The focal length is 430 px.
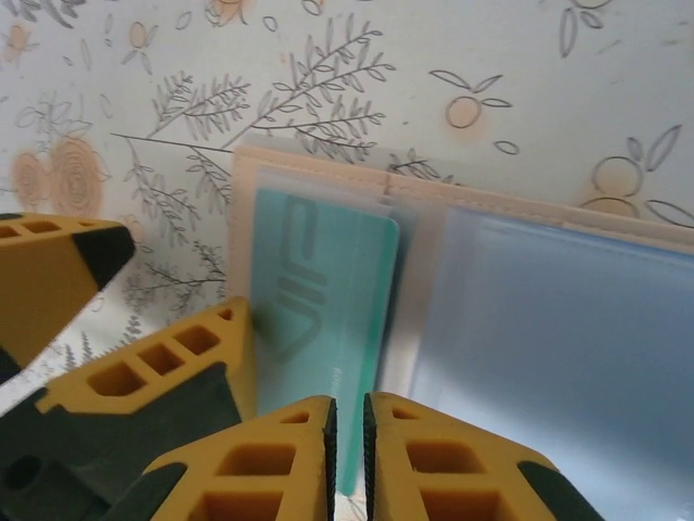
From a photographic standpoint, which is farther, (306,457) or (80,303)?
(80,303)

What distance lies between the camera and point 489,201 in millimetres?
110

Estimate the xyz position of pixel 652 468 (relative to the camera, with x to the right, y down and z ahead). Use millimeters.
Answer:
(71, 49, 99)

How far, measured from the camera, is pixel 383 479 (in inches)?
2.40

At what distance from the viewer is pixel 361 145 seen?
0.410 ft

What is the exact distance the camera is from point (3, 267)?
0.14m

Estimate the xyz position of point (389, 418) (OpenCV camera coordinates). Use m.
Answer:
(0.008, 0.029, 0.078)

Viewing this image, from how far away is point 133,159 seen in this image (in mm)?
176

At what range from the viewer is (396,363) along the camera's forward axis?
0.13 m

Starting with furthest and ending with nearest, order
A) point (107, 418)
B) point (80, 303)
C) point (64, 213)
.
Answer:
point (64, 213) > point (80, 303) > point (107, 418)

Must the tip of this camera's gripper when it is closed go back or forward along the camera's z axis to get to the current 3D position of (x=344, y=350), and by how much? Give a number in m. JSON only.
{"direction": "forward", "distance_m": 0.037}

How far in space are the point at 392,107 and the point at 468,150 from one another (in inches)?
0.99

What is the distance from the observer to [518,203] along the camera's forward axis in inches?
4.19

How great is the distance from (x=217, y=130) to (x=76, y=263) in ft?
0.24

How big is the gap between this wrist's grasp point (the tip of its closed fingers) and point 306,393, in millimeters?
49

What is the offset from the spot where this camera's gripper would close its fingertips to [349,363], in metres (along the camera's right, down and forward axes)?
(0.000, -0.003, 0.037)

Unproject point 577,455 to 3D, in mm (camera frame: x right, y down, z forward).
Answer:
(58, 49, 106)

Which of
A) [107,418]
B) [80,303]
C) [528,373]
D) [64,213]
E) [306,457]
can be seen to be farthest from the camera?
[64,213]

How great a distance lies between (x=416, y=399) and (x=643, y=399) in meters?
0.06

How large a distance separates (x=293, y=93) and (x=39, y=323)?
0.13 m

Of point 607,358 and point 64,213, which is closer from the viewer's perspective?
point 607,358

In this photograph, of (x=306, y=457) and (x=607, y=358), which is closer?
(x=306, y=457)

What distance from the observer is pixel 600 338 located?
0.10 meters

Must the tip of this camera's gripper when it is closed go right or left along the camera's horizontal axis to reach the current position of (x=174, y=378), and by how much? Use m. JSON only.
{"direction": "left", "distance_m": 0.042}

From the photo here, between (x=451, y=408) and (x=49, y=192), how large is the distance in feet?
0.70

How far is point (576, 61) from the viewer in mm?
96

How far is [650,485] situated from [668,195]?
0.222 feet
